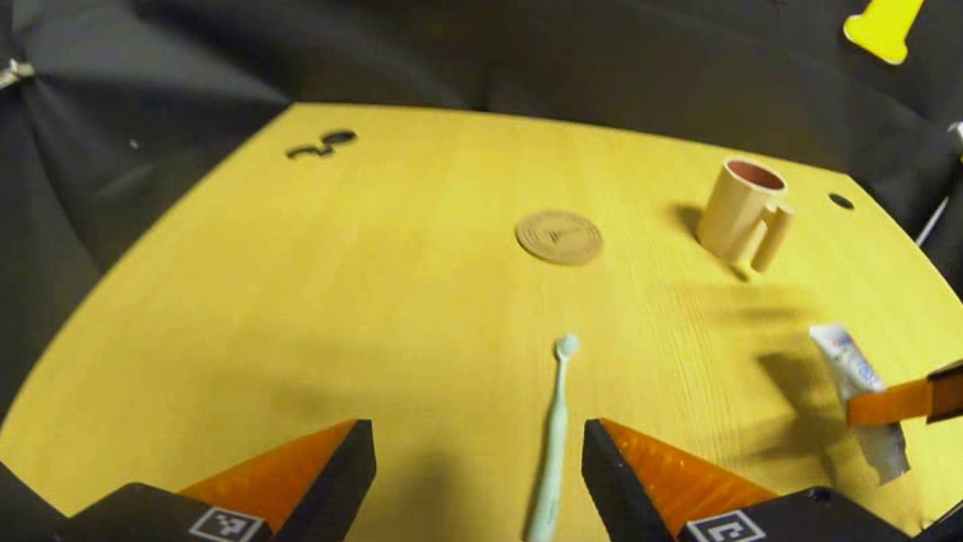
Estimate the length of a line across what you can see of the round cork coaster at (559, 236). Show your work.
Real span ≈ 8.8 cm
Opposite edges: (517, 238), (602, 238)
Apparent span = 602 − 517 = 85 px
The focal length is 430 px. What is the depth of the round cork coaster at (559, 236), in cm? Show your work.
Distance from the camera = focal length × real span / apparent span = 430 × 8.8 / 85 = 44.5 cm
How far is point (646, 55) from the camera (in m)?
0.556
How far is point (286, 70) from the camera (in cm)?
57.3
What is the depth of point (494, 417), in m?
0.259
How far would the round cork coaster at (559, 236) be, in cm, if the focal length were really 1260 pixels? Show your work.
Distance from the camera = focal length × real span / apparent span = 1260 × 8.8 / 85 = 130.4 cm
